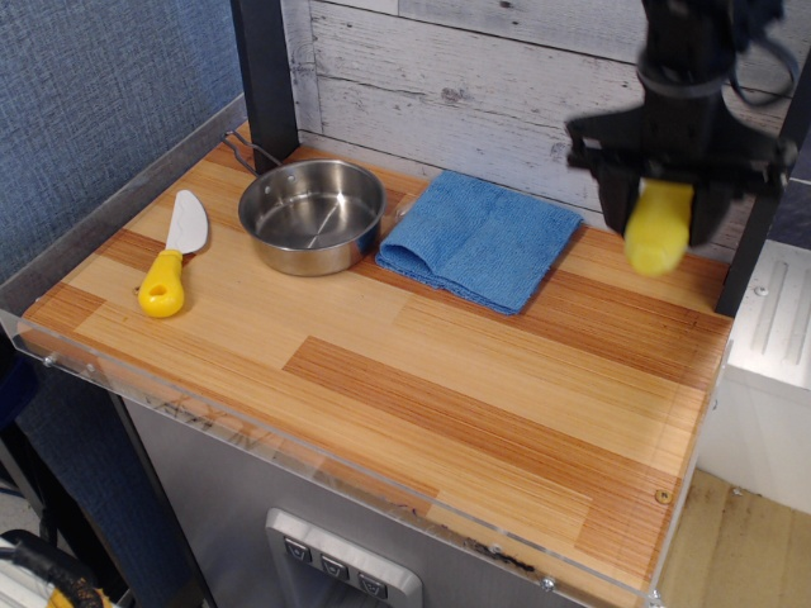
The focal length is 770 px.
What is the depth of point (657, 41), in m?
0.316
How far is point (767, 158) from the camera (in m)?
0.344
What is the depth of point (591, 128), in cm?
37.4
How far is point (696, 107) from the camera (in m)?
0.330
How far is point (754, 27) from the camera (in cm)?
30.2
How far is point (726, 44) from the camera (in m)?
0.306
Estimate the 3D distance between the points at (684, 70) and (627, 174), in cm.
7.0
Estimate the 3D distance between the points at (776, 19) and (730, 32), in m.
0.036
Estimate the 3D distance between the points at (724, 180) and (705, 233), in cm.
3.6
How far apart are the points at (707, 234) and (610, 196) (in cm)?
5.2
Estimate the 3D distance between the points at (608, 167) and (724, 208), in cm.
5.7
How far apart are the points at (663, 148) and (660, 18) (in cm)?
6.8
